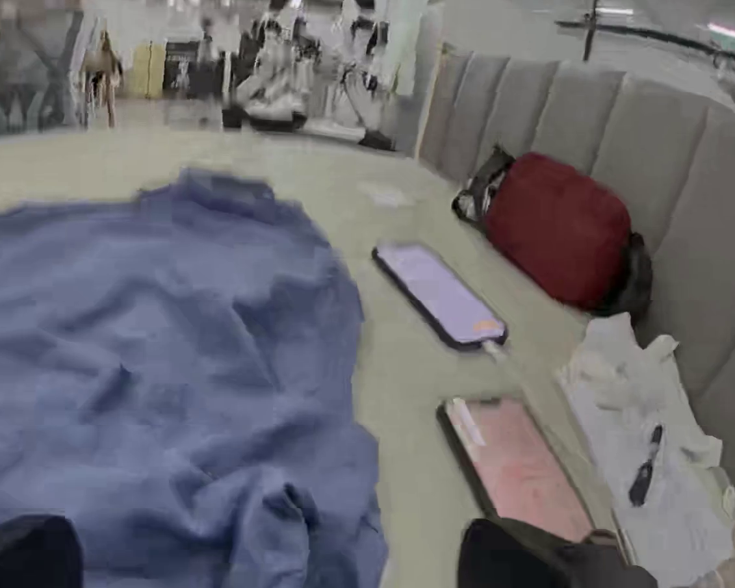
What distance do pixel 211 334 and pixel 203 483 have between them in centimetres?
10.3

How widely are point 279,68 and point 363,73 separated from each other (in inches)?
43.35

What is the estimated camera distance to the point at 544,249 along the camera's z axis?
1.576ft

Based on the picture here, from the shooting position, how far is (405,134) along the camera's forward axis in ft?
10.68

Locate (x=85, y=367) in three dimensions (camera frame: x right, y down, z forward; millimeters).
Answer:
(-166, 41, 171)

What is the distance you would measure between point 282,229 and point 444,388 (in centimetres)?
23.1

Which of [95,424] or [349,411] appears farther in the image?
[349,411]

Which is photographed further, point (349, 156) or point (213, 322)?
point (349, 156)

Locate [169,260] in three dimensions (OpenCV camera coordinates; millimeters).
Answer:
(-167, -33, 286)

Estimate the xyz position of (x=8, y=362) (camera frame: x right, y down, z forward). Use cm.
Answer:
(-22.0, 3.6, 15.0)

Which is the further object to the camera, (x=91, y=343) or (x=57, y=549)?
(x=91, y=343)

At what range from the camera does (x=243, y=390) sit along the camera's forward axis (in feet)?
0.65

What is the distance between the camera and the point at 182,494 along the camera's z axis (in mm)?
131

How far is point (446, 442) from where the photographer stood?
8.78 inches

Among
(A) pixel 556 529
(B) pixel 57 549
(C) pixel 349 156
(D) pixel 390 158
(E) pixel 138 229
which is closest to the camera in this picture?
(B) pixel 57 549

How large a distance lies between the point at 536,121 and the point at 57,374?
78.2cm

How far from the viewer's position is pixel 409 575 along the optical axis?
0.467ft

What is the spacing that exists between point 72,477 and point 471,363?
28.9cm

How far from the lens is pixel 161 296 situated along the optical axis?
238 millimetres

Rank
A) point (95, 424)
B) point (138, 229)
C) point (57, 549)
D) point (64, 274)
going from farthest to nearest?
point (138, 229) → point (64, 274) → point (95, 424) → point (57, 549)

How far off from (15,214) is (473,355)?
1.643 ft

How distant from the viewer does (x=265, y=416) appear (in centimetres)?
18.1

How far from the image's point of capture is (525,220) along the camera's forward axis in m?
0.51
